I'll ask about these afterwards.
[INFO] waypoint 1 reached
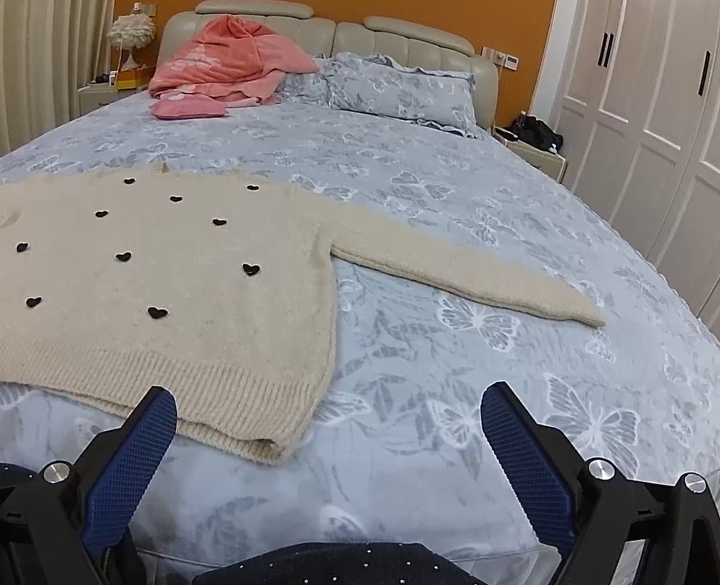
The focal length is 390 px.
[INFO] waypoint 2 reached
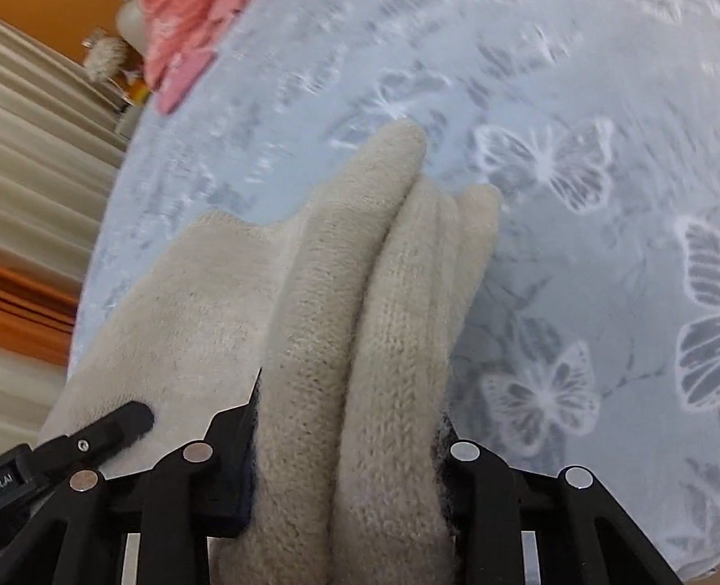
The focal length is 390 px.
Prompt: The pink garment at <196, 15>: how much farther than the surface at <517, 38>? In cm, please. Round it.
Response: approx. 75 centimeters

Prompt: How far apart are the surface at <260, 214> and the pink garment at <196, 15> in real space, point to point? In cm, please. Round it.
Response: approx. 119 centimeters

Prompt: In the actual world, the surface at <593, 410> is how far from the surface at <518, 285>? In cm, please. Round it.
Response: approx. 9 centimeters

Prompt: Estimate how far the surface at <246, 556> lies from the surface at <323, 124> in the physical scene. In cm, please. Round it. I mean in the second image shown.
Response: approx. 43 centimeters

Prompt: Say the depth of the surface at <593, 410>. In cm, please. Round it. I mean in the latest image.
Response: approx. 17 centimeters

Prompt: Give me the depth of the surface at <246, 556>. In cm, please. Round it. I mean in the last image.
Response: approx. 6 centimeters

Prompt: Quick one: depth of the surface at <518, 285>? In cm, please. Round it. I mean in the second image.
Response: approx. 23 centimeters

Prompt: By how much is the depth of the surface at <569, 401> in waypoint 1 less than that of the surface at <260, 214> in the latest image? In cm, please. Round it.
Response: 6 centimeters

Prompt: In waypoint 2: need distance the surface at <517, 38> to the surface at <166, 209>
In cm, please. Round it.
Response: approx. 62 centimeters

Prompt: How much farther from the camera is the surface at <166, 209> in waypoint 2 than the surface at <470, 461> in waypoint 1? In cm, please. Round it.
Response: 34 centimeters

